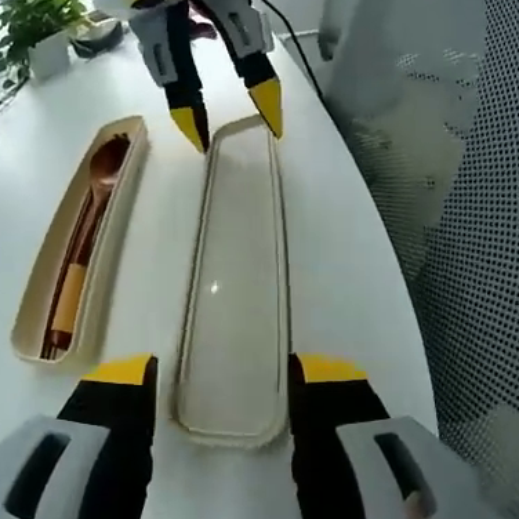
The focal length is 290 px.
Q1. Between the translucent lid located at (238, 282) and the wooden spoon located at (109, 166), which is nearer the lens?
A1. the translucent lid

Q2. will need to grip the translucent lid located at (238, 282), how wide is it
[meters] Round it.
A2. approximately 0.05 meters

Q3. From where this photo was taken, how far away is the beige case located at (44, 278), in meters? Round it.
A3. approximately 0.16 meters

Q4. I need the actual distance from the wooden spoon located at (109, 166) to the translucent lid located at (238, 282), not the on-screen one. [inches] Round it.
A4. approximately 6 inches

